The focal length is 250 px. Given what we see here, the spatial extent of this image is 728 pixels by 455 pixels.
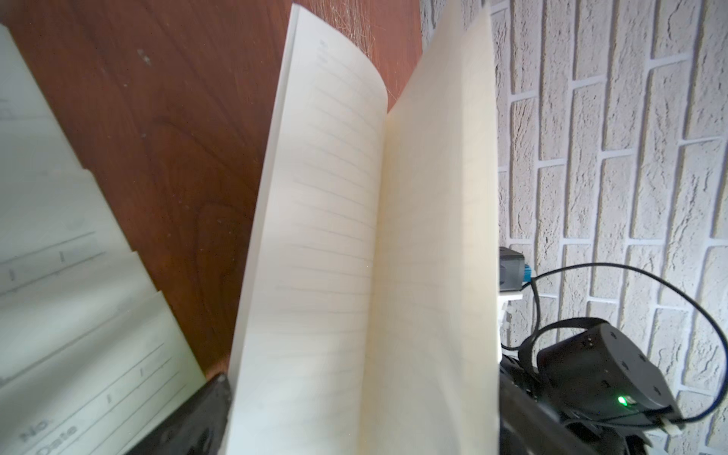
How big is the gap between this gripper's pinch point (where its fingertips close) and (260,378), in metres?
0.037

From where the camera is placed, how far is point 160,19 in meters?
0.122

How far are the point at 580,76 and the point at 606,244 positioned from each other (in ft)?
0.931

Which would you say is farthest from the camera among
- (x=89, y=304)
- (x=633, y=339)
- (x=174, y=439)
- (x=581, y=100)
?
(x=633, y=339)

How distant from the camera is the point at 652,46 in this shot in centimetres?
38.8

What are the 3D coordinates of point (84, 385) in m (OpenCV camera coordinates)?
(-0.106, 0.055, 0.098)

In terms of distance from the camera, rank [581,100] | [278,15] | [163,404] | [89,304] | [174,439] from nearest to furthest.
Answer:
[174,439]
[89,304]
[163,404]
[278,15]
[581,100]

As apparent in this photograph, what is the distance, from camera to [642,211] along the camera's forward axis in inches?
17.10

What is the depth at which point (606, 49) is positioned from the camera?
411 mm

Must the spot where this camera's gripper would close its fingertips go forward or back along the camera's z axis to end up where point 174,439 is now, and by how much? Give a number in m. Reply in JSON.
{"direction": "back", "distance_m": 0.031}

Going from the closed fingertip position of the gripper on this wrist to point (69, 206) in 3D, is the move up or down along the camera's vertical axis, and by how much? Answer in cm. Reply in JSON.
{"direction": "up", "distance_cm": 6.0}

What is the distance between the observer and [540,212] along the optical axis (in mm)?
506

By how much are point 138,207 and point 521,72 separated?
598 millimetres

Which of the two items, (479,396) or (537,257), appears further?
(537,257)

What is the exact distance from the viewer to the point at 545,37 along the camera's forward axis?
0.443 meters

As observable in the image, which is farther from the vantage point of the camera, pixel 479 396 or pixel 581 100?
pixel 581 100

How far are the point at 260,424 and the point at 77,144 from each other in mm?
122

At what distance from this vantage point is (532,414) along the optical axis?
7.0cm

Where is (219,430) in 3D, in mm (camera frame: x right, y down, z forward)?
(-46, 61, 84)

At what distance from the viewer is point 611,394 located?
0.192m

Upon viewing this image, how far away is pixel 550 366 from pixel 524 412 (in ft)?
0.678

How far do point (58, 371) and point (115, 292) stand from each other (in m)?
0.029

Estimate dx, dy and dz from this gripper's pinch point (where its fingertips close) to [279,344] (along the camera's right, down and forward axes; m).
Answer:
(-0.032, -0.010, 0.005)

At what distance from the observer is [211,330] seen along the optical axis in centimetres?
14.3

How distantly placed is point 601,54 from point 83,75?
632 millimetres

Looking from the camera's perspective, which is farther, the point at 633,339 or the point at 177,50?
the point at 633,339

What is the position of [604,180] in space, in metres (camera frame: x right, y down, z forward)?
(0.433, -0.089, 0.448)
